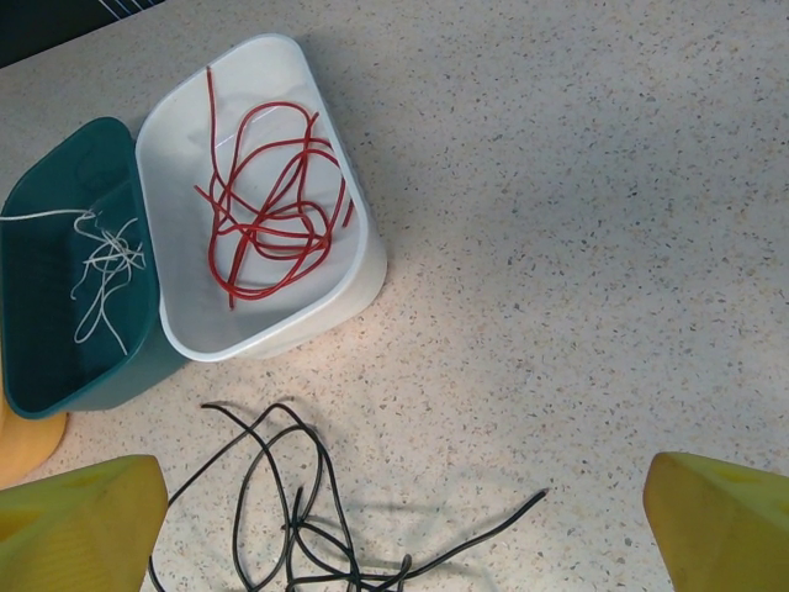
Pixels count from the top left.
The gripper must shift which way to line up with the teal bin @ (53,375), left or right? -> left
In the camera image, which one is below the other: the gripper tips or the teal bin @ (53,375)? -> the gripper tips
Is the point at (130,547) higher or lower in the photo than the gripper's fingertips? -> lower
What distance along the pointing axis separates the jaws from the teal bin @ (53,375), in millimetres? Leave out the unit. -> 264
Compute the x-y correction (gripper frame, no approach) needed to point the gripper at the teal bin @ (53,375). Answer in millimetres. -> left 291 / down 162
